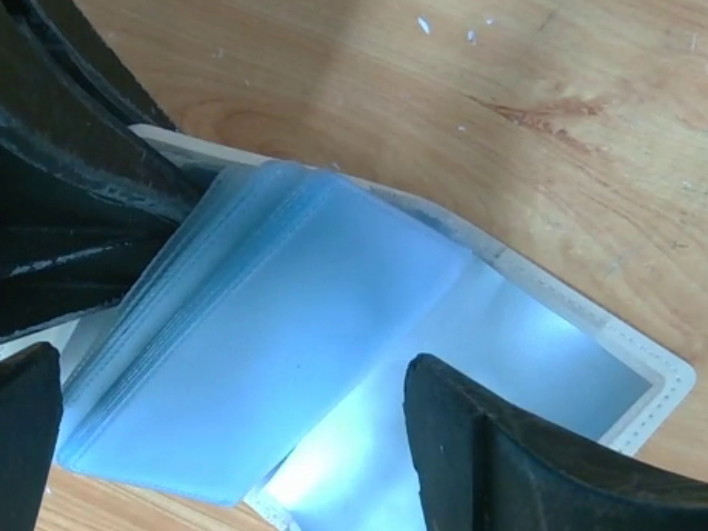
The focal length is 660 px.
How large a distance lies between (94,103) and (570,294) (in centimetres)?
12.3

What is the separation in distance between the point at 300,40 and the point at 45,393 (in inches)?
3.90

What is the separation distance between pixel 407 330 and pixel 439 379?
0.038m

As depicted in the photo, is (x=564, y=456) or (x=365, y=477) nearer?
(x=564, y=456)

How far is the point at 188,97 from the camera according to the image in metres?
0.163

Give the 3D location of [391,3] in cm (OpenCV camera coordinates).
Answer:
(0.8, -6.0, 15.5)

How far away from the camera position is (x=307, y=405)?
0.532ft

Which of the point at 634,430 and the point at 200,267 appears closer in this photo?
the point at 200,267

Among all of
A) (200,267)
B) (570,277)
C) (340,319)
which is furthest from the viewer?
(570,277)

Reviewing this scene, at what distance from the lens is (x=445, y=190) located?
0.167 metres

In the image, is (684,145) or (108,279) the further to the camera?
(684,145)

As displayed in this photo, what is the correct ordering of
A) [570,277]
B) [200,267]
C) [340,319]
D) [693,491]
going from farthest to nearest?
[570,277] → [340,319] → [200,267] → [693,491]

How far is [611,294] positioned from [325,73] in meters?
0.088

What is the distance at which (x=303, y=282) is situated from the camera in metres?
0.134

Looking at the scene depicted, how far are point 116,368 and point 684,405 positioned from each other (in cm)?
14.1

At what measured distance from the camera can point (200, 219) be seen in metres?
0.117

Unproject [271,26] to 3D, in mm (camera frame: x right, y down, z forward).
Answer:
(-20, -57, 158)

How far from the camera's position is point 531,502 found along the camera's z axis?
8.3 centimetres

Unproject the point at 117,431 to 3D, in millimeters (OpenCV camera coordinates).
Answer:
(-51, 36, 137)

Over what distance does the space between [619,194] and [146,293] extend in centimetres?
11.2

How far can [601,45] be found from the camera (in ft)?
0.510

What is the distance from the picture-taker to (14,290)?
0.403 ft

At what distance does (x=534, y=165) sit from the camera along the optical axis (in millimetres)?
164
